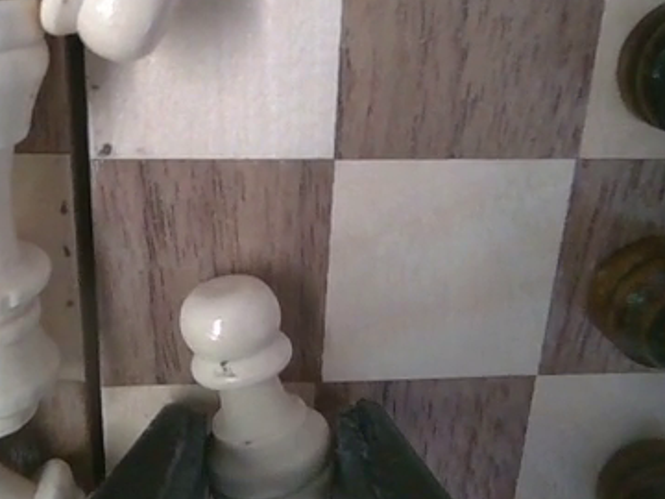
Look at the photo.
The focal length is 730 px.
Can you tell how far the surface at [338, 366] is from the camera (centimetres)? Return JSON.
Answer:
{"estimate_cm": 9.7}
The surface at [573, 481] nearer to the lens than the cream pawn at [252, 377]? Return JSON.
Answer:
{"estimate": false}
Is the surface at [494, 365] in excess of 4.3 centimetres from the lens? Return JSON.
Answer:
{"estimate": true}
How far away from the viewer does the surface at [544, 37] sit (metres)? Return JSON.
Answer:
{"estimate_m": 0.082}
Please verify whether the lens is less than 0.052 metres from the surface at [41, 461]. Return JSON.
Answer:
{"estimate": false}
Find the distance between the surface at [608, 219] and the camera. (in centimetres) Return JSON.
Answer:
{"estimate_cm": 9.4}
